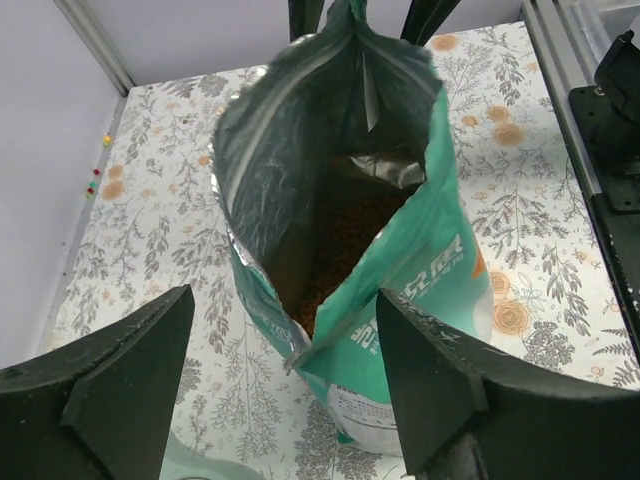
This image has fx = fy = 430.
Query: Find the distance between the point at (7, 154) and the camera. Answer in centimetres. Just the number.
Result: 56.2
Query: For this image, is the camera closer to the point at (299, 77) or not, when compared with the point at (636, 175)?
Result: yes
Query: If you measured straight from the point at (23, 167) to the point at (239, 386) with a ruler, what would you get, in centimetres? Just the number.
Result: 44.3
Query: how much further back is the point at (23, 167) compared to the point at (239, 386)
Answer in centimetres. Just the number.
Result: 9.2
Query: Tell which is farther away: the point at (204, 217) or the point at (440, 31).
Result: point at (440, 31)
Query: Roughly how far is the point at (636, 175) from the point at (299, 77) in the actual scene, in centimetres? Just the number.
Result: 50.6
